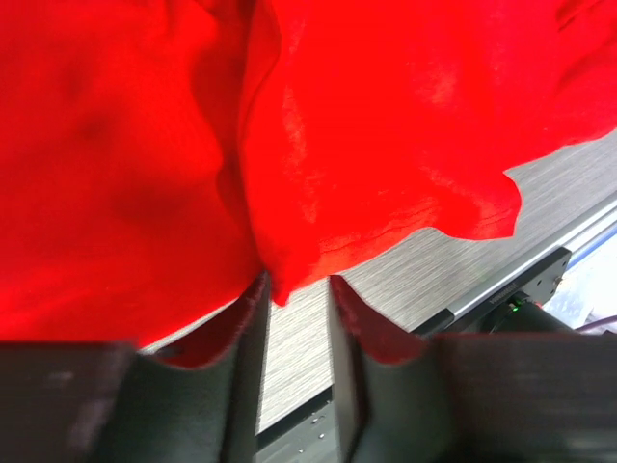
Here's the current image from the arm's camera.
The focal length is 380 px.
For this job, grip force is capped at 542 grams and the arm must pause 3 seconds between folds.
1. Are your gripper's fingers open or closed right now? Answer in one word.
Open
2. How far is pixel (571, 181) from where the picture was taken? Reply in plain English.
The range from the camera to pixel (571, 181) is 301 mm.
3. So how far away from us is the red cloth at pixel (386, 116) in this picture? Reply in plain English.
From the lens, the red cloth at pixel (386, 116) is about 145 mm away.
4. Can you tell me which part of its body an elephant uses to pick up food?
An elephant uses its trunk to pick up food.
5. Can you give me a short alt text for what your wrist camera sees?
Bright red fabric lies on a pale grey surface in front of two dark gripper fingers.
6. Compared to pixel (190, 49), how much farther from the lens is pixel (434, 332)? Reply in plain English.
The difference in camera distance, pixel (434, 332) minus pixel (190, 49), is 191 mm.
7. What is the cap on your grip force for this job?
542 grams
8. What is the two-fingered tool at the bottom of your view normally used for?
It is used for grasping and holding objects so they can be picked up or moved.
9. In this image, is pixel (161, 296) over 100 mm away from the camera? Reply YES or NO.
YES
